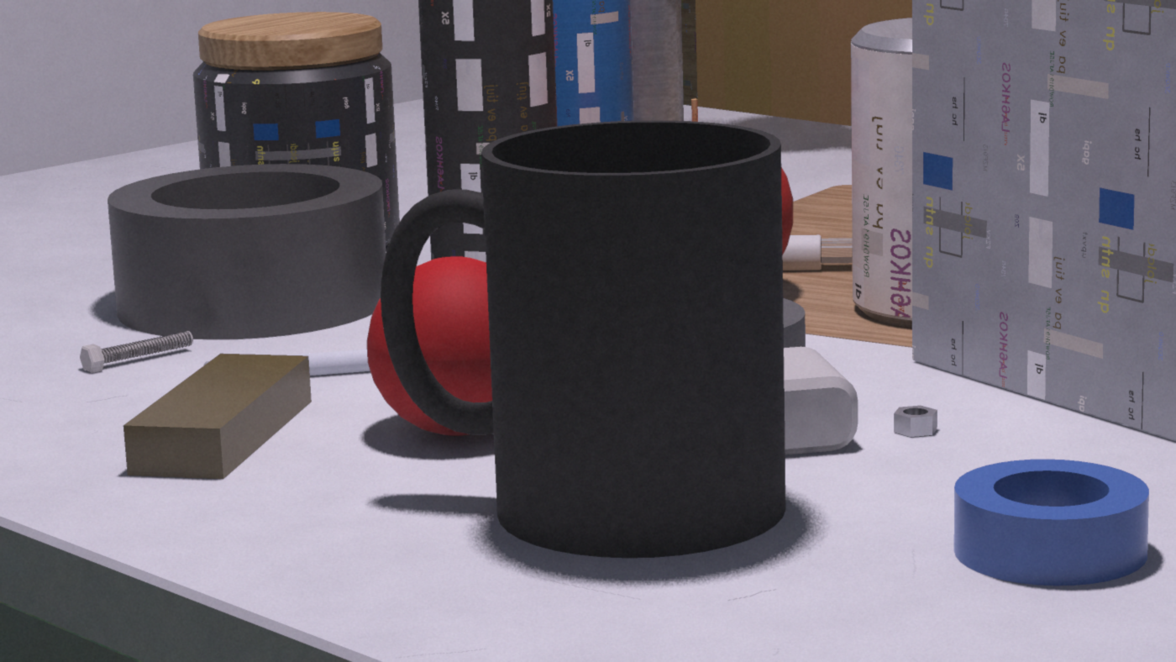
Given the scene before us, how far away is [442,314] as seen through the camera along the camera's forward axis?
796mm

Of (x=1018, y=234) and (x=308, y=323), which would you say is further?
(x=308, y=323)

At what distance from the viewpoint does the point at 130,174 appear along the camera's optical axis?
4.272 ft

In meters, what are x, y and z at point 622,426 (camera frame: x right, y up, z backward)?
(0.010, -0.027, -0.696)

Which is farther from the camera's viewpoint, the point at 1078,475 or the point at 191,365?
the point at 191,365

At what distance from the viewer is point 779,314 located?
72.0 centimetres

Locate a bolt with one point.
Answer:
(133, 349)

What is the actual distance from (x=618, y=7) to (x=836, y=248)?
136 mm

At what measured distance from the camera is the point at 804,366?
803mm

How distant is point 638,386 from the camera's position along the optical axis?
69.3cm

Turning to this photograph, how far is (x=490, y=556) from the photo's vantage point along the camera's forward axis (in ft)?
2.333

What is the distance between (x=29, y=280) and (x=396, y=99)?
1.504 ft

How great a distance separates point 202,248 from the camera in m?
0.952

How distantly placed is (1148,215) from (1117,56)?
0.051 meters

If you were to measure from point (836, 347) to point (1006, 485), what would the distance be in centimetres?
21.8

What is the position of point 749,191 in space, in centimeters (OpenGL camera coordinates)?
(4.5, 3.9, -69.4)

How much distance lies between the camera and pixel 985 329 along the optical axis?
860mm

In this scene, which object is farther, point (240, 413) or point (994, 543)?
point (240, 413)
